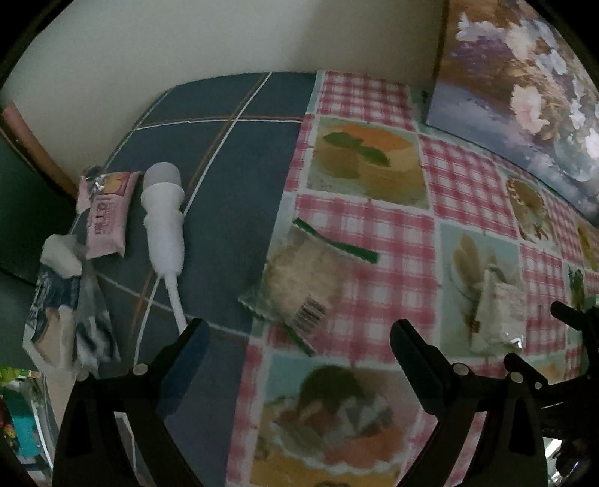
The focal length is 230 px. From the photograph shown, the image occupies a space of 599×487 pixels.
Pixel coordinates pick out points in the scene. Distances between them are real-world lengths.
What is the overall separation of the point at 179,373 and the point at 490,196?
311 millimetres

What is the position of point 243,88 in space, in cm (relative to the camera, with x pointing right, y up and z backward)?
(-8.2, 25.5, -27.2)

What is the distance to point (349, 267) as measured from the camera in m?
0.167

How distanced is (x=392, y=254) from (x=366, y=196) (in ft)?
0.182

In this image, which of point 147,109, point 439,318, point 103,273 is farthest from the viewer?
point 147,109

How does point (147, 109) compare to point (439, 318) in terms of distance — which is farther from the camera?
point (147, 109)

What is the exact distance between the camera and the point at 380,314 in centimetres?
15.4

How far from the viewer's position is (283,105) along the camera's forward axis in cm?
24.4

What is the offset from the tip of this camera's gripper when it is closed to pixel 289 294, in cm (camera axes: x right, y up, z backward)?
(-0.5, 1.1, -1.0)

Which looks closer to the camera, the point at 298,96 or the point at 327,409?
the point at 327,409

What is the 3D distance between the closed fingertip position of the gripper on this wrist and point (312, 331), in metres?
0.029

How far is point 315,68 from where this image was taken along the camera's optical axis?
27.6 centimetres

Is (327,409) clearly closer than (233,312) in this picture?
Yes

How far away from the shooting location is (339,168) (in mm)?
200

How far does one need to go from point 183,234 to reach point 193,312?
7.0cm

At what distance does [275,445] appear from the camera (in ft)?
0.400

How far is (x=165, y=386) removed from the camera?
6.0 cm

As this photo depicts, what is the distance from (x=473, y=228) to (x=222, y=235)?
232 mm

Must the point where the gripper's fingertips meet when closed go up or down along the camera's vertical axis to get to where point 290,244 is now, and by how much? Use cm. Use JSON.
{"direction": "up", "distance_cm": 4.3}

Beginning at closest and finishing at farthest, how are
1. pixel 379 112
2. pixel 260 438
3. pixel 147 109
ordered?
pixel 260 438, pixel 379 112, pixel 147 109

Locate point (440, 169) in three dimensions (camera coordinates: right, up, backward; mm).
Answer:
(153, 94, -199)

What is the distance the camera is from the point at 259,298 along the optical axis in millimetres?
147

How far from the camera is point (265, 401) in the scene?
0.443ft

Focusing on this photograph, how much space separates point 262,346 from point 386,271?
0.105 metres

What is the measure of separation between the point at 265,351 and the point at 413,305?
113 mm

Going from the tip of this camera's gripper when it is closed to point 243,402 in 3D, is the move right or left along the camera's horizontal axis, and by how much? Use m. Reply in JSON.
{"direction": "left", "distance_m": 0.038}

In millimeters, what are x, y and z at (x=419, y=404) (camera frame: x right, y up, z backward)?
(89, -109, -126)
